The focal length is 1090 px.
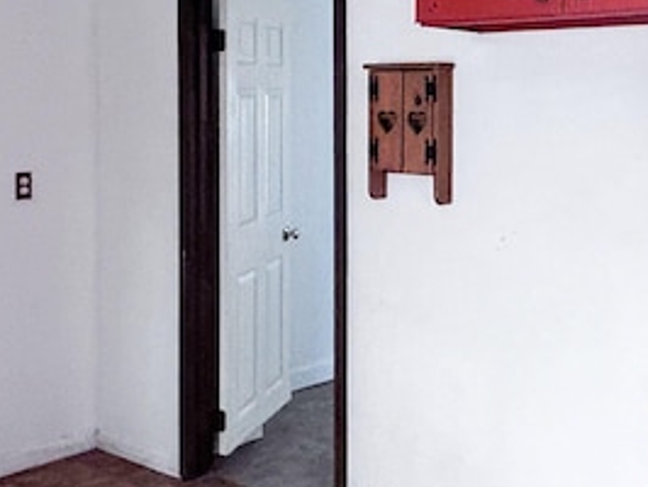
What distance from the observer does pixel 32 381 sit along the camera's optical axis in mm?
4778

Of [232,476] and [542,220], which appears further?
[232,476]

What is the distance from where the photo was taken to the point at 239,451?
16.5 feet

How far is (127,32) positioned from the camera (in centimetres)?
477

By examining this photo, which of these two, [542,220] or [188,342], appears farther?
[188,342]

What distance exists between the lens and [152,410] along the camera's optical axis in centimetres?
477

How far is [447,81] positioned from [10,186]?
2.08 meters

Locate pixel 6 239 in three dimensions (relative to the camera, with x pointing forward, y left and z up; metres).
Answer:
(4.65, 1.32, 0.01)

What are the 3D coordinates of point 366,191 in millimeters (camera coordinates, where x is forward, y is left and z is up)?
(3802, -150, 179)

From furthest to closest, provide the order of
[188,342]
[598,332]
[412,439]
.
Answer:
[188,342] → [412,439] → [598,332]

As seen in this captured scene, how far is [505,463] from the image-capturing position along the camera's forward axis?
3424 mm

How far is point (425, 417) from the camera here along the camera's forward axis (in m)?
3.66

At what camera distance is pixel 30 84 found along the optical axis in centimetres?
470

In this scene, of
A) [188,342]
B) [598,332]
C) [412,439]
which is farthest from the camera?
[188,342]

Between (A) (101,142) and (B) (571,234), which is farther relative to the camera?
(A) (101,142)

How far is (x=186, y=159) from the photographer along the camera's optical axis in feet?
14.9

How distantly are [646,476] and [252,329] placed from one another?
7.66 feet

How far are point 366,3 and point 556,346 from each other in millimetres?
1360

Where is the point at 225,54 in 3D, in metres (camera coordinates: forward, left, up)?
(4.59, 0.40, 0.77)

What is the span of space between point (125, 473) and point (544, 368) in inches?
85.6

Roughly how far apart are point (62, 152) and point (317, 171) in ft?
5.82

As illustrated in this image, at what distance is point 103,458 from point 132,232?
102 centimetres

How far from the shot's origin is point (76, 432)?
4.97 metres
